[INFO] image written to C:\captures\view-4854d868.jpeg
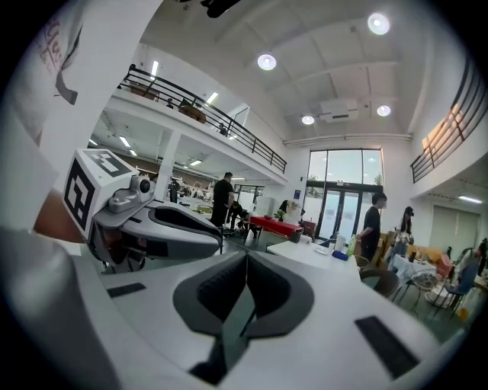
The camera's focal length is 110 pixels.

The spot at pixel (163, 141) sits 3.47 metres from the camera.
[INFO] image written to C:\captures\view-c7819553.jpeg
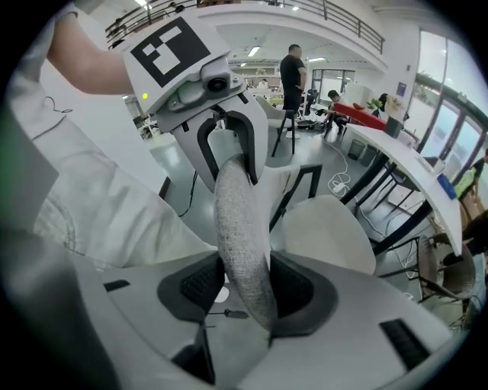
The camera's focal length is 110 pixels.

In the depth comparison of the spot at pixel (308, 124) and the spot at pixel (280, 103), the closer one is the spot at pixel (308, 124).
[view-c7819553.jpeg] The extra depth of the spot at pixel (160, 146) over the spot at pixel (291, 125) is 1.24 metres.
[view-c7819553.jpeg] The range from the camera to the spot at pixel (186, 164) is 1.75 metres.
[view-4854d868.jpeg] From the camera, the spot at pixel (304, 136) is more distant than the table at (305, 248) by 4.28 metres.
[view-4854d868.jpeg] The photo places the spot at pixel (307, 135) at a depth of 5.16 metres.
